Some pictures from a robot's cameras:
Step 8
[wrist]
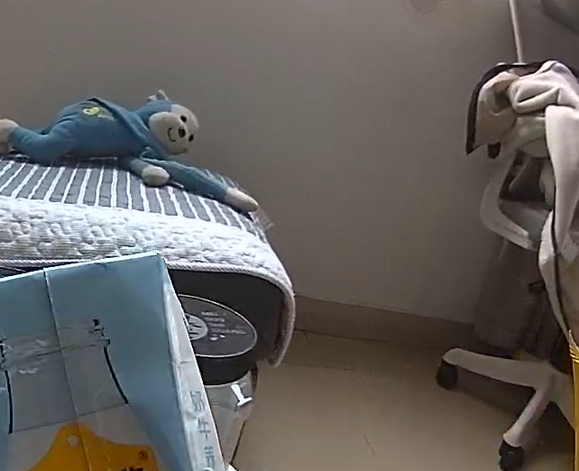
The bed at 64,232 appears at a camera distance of 59.5 cm.
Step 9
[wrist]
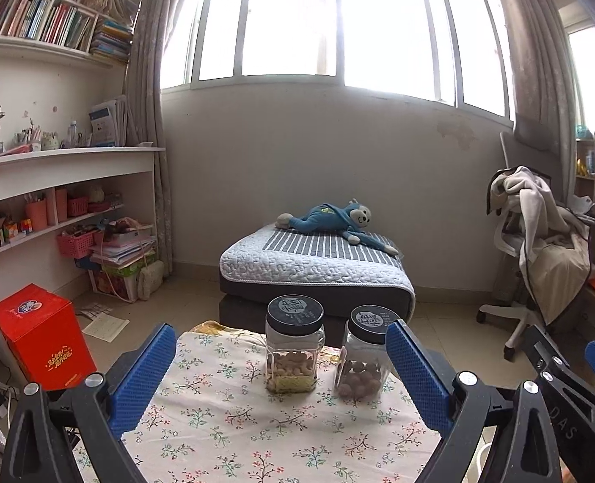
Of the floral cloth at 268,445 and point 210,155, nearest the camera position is the floral cloth at 268,445.
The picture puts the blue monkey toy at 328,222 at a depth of 98.0 cm.
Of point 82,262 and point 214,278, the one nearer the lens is point 82,262.
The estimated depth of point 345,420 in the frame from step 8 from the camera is 106.9 cm.
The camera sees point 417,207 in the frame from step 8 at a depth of 141.0 cm.
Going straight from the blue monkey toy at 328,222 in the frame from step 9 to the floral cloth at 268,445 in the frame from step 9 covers 78.9 cm.
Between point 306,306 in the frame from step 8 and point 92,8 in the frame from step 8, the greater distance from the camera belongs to point 306,306 in the frame from step 8.
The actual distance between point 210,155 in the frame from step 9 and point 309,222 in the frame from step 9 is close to 65.1 cm.
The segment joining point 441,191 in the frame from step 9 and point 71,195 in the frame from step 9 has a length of 179.2 cm.
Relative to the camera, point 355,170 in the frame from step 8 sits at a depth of 133.0 cm.
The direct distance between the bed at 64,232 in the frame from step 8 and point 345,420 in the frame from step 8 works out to 70.5 cm.
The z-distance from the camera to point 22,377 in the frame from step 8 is 8.8 cm.
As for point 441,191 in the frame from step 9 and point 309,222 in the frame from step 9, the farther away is point 441,191 in the frame from step 9.
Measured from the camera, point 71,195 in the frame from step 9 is 86.9 cm away.
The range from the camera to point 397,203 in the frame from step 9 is 120.0 cm.
